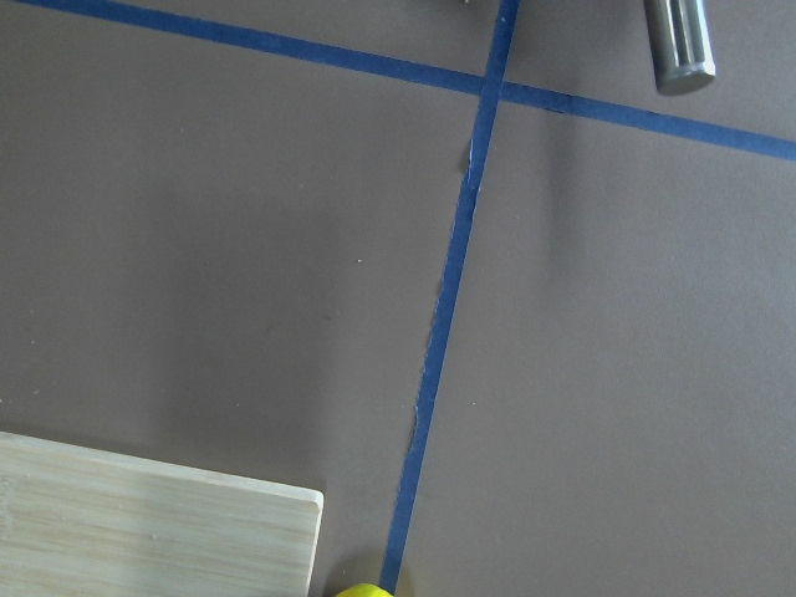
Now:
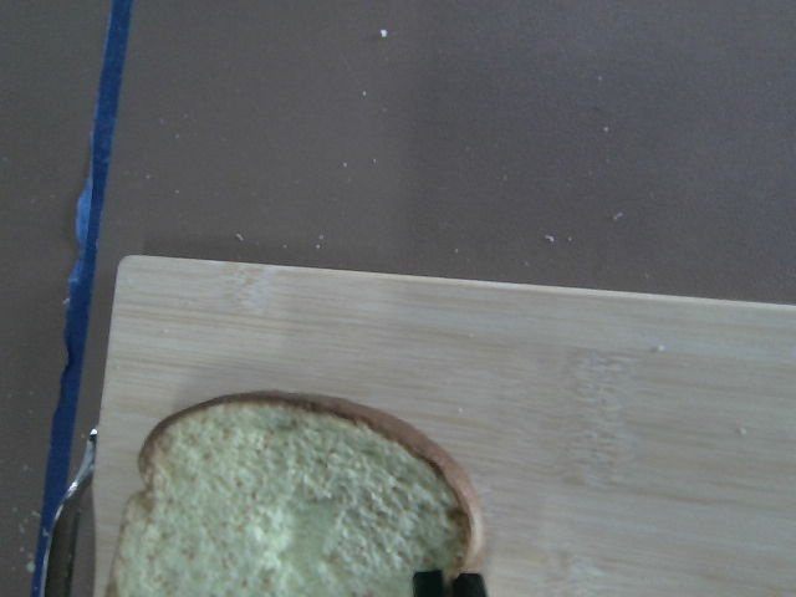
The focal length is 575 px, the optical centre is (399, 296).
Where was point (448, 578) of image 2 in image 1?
out of view
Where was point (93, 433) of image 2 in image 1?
out of view
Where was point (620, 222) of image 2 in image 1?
[37, 395]
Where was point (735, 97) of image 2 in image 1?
[102, 334]
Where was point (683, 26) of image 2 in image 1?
[79, 288]
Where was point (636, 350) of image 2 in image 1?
[19, 474]
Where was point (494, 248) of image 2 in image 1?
out of view
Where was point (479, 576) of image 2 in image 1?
out of view
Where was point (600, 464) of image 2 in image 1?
out of view
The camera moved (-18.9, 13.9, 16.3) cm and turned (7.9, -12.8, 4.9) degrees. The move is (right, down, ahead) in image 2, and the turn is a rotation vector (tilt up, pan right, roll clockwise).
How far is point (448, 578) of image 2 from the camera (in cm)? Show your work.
In image 1: out of view, so can't triangulate
Depth by eye ~ 15.4 cm
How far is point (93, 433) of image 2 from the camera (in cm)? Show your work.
In image 1: out of view, so can't triangulate
Depth by eye ~ 20.2 cm
